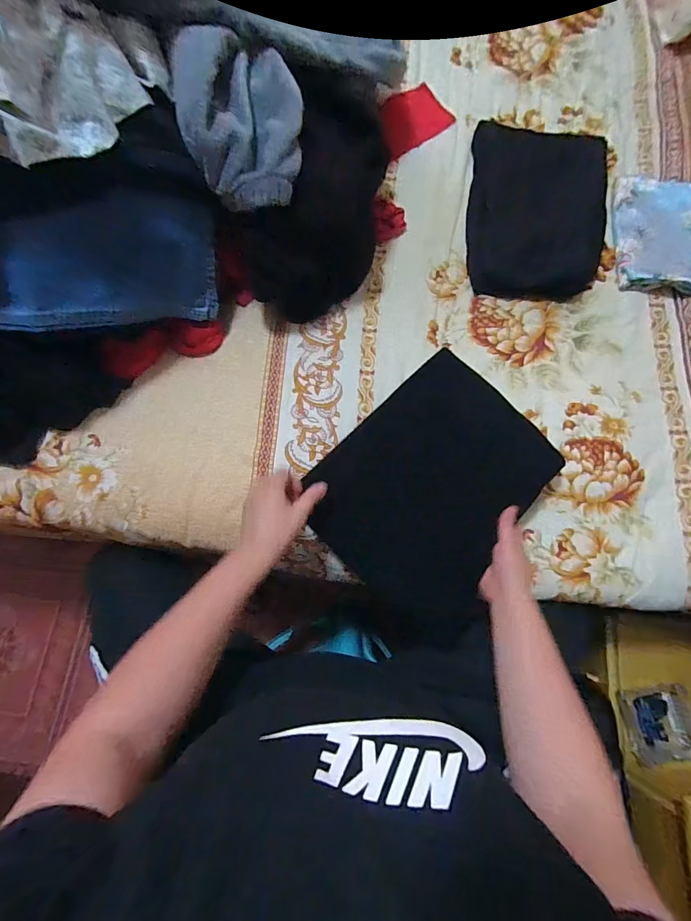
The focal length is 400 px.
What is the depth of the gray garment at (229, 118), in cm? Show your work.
Edge pixels: (212, 25), (246, 212)
Actual size ≈ 22.6 cm
Apparent size = √((246 - 212)² + (212 - 25)²) = 190 px
Distance = focal length · actual size / apparent size = 400 · 22.6 / 190 = 47.6 cm
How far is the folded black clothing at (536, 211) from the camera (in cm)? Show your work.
Edge pixels: (536, 131), (536, 300)
Actual size ≈ 28.9 cm
Apparent size = 300 - 131 = 169 px
Distance = focal length · actual size / apparent size = 400 · 28.9 / 169 = 68.4 cm
